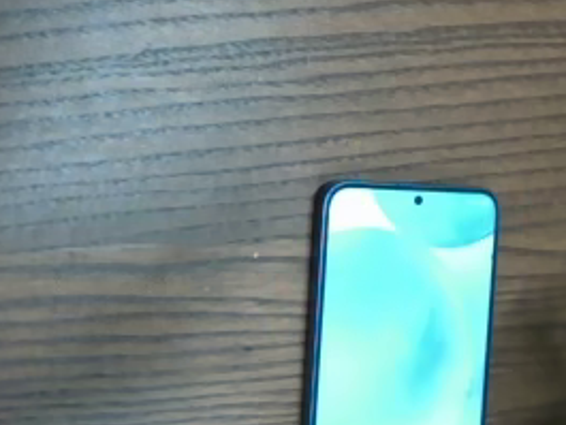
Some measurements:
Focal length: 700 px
<question>Give me the range from the camera to the spot at pixel (280, 178). (Unit: cm)</question>
<answer>~23.7 centimetres</answer>
<question>What is the distance between the spot at pixel (246, 268) and the spot at pixel (280, 178), measured point to point in cm?</question>
<answer>~3.2 centimetres</answer>
<question>i need the depth for the spot at pixel (195, 402)
(Unit: cm)</question>
<answer>~23.3 centimetres</answer>
<question>I need to know if the spot at pixel (54, 58) is closer than 10 centimetres to the camera.</question>
<answer>no</answer>
<question>Please tell me the depth of the spot at pixel (246, 268) as seen from the camera. (Unit: cm)</question>
<answer>~23.5 centimetres</answer>
<question>Estimate depth: the spot at pixel (109, 408). (Unit: cm)</question>
<answer>~22.2 centimetres</answer>
<question>For this image, is the spot at pixel (327, 285) less than 10 centimetres away from the camera?</question>
<answer>no</answer>
